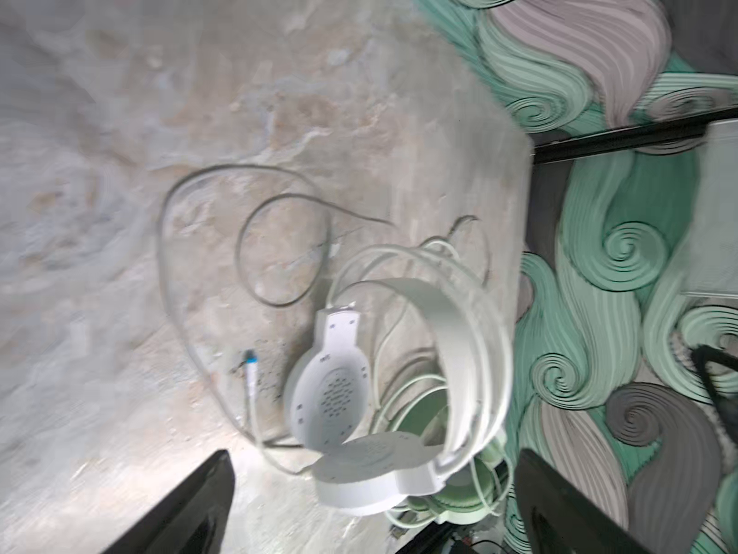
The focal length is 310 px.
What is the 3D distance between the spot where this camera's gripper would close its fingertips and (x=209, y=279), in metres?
0.210

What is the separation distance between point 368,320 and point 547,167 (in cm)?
67.3

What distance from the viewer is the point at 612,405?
649 mm

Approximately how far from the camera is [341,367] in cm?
31.4

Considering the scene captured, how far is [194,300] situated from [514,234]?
653 mm

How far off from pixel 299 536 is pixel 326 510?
36 millimetres

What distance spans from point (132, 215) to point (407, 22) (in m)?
0.381

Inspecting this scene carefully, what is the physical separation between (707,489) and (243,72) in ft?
3.055

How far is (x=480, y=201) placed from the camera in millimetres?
567

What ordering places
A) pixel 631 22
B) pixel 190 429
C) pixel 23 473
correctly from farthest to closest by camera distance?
pixel 631 22 → pixel 190 429 → pixel 23 473

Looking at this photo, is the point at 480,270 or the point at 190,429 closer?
the point at 190,429

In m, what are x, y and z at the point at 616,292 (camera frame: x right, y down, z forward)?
(0.535, 0.032, 0.661)

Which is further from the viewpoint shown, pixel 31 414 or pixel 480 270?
pixel 480 270

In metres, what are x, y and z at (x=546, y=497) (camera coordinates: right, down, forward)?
(0.043, 0.049, 0.072)

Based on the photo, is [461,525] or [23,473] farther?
[461,525]

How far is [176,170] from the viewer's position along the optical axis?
231mm

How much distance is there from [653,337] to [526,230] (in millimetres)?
336

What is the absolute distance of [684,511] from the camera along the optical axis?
1.844ft

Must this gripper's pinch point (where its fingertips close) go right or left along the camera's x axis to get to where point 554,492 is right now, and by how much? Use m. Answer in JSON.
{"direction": "right", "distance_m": 0.042}

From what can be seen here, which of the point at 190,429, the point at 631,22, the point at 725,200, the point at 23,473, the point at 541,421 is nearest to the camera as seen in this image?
the point at 23,473

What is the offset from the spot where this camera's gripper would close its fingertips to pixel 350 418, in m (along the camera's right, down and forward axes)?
(-0.020, 0.087, 0.232)

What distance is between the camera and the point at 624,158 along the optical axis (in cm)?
67.2

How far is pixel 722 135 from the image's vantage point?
19.84 inches

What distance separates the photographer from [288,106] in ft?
0.956

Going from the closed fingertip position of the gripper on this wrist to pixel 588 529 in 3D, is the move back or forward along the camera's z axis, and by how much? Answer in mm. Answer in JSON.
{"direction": "back", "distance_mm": 34}

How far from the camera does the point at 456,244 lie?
1.695ft

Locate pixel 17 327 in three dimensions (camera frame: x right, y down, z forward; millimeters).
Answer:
(-201, 27, 180)
